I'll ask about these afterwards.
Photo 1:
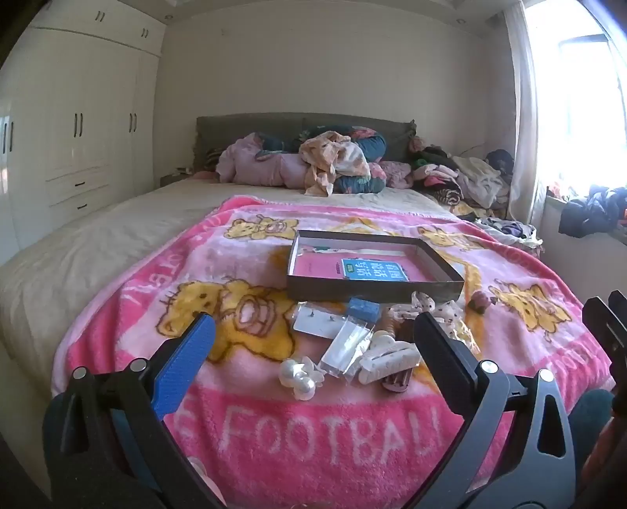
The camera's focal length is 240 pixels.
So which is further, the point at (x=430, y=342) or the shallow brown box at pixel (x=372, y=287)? shallow brown box at pixel (x=372, y=287)
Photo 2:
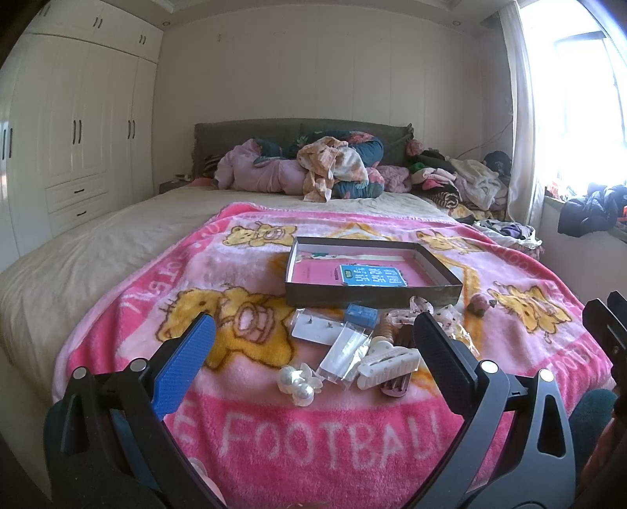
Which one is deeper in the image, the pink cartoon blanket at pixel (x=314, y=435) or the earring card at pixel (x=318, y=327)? earring card
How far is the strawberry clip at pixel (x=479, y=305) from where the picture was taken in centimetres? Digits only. 32.5
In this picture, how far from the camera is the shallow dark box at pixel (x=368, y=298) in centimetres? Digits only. 35.3
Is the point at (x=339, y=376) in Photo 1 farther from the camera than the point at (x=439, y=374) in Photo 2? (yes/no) Yes
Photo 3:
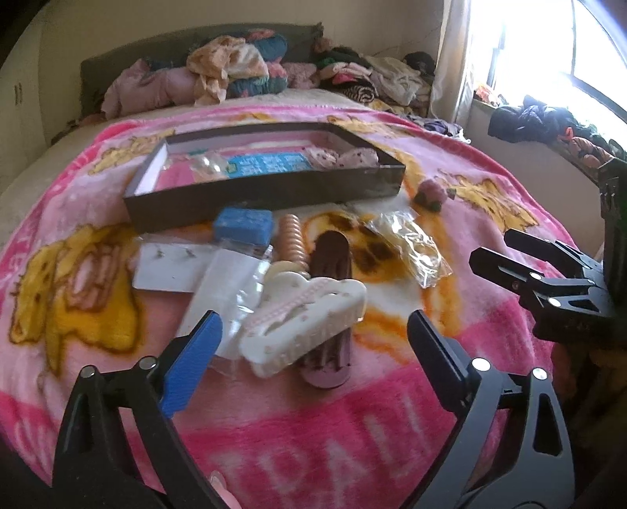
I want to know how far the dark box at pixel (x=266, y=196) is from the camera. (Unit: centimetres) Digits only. 21.6
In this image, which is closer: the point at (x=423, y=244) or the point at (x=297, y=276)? point at (x=297, y=276)
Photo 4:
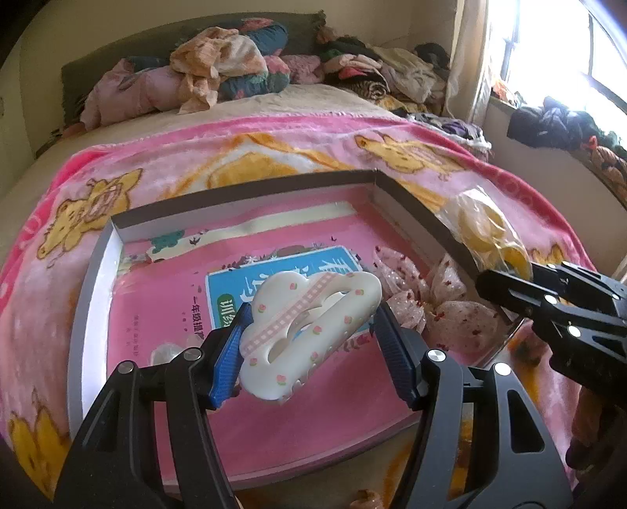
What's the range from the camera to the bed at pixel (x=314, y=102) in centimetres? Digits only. 77.4
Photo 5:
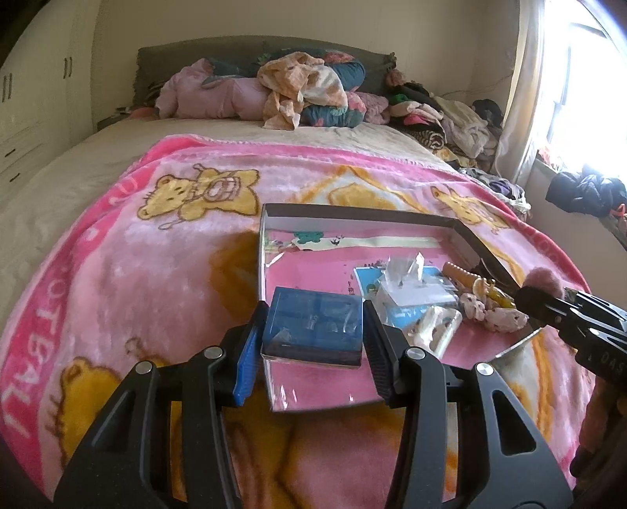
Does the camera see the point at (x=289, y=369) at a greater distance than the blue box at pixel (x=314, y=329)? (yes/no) Yes
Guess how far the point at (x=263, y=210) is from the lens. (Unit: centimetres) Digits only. 26.5
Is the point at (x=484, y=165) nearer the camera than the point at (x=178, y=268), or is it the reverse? point at (x=178, y=268)
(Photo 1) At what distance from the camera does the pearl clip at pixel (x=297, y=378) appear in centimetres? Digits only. 20.7
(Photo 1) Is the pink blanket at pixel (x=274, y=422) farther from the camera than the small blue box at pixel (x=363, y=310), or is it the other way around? small blue box
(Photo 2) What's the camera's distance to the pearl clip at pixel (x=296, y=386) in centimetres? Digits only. 20.5
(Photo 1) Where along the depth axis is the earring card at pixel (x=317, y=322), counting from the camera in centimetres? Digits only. 29.7
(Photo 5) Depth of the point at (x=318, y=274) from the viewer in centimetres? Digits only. 24.8
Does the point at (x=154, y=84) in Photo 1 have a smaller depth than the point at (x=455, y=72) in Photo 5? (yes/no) No
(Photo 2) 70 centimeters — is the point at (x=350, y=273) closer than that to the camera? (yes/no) Yes
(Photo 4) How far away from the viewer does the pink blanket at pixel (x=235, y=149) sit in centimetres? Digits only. 36.3
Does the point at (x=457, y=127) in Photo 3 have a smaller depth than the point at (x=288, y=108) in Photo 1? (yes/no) Yes
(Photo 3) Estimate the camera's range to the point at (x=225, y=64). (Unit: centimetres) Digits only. 84.5
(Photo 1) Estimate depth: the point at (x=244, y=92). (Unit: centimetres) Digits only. 205.8
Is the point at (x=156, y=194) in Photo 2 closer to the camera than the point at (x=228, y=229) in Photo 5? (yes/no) No
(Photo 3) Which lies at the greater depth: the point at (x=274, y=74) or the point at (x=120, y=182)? point at (x=274, y=74)
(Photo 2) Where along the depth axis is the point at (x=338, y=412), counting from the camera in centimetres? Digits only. 19.8
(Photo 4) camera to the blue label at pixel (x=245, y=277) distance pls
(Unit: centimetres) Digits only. 18.0
